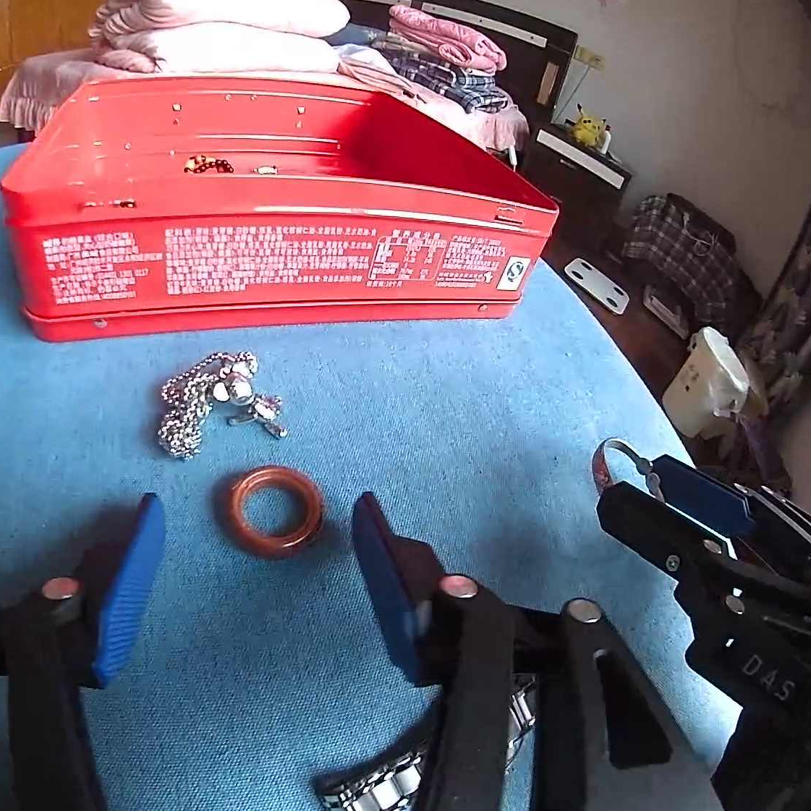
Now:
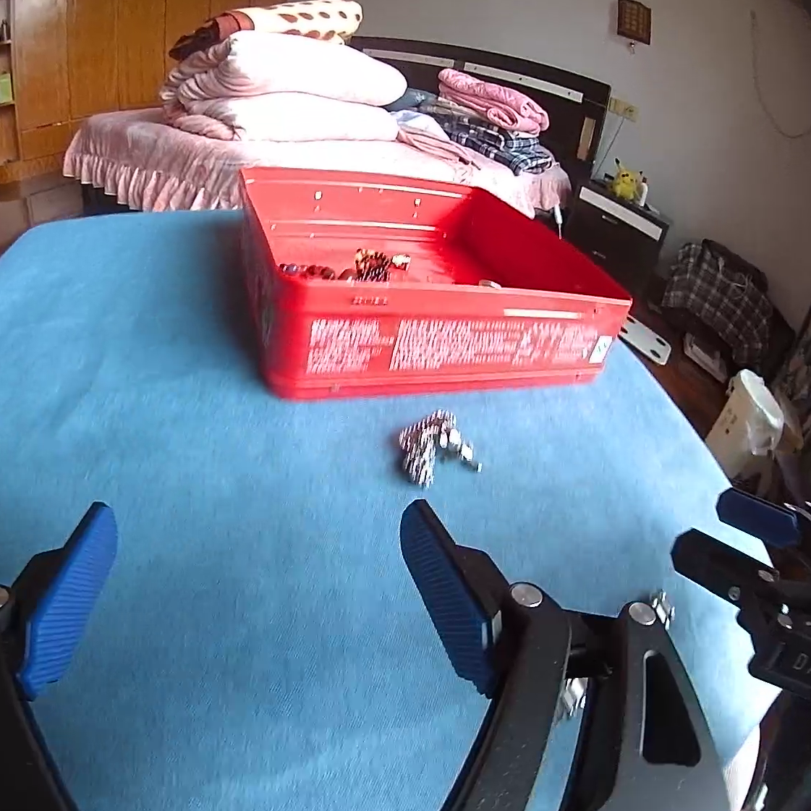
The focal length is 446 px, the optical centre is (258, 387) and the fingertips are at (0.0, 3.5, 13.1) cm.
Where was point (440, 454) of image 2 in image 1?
[224, 412]
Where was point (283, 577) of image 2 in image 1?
out of view
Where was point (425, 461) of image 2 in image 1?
[189, 421]
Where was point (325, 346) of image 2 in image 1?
[68, 268]
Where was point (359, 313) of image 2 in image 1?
[101, 221]
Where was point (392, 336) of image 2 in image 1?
[158, 250]
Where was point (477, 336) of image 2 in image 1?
[296, 245]
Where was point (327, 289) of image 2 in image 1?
[52, 193]
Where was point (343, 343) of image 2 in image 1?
[91, 263]
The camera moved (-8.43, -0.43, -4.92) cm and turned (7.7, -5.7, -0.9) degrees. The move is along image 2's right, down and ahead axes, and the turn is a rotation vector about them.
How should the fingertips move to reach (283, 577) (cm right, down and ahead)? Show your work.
Match in image 1: out of view, so can't triangulate
Estimated depth ≈ 15.6 cm
Right of the camera ≈ 0.9 cm
Down from the camera ≈ 7.1 cm
From the fingertips = (right, down, depth) − fingertips = (0.9, 7.1, 15.6) − (0.0, 3.5, 13.1) = (0.9, 3.6, 2.5) cm
Between the fingers? no
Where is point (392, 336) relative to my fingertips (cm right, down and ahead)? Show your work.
Match in image 1: (158, 250)
Lens distortion: small
With the camera's turn undone = (158, 250) rotated by (-7.7, 5.7, 0.9) degrees = (208, 314)
Parallax in x = 208 − 392 = -184 px
Pixels from centre = 208 − 258 = -50 px
Depth = (focal length × move right − pixels from centre × move ahead) ÷ parallax = (446 × (-8.43) − (-50) × (-4.92)) ÷ (-184) = (-3759.78 − 246) ÷ (-184) = -4005.78 ÷ (-184) = 21.8 cm
Right of the camera ≈ 6.8 cm
Down from the camera ≈ -2.6 cm
From the fingertips = (right, down, depth) − fingertips = (6.8, -2.6, 21.8) − (0.0, 3.5, 13.1) = (6.8, -6.1, 8.7) cm
Between the fingers? no
